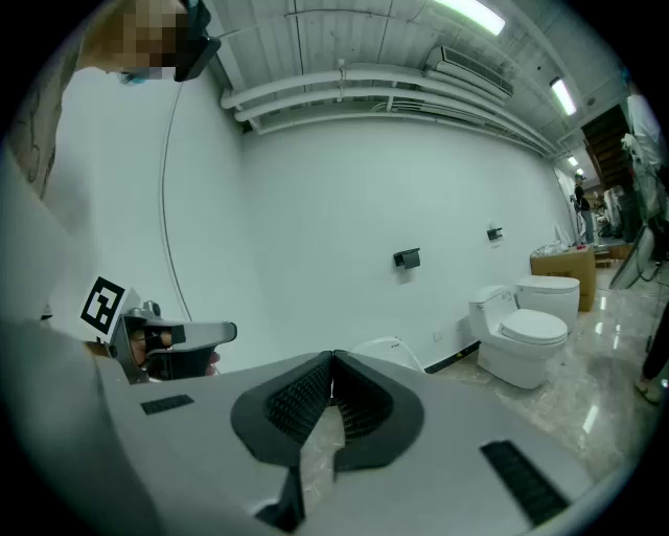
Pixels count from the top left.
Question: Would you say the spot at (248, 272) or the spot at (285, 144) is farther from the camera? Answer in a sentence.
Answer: It's the spot at (285, 144).

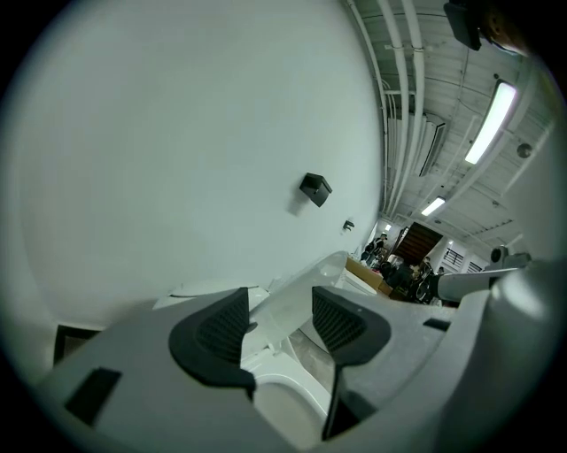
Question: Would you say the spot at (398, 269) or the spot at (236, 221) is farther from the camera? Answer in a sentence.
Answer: It's the spot at (398, 269).

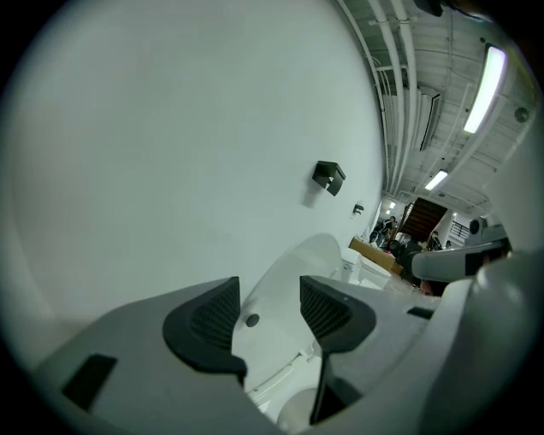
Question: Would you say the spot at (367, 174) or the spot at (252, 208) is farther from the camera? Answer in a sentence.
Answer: It's the spot at (367, 174).

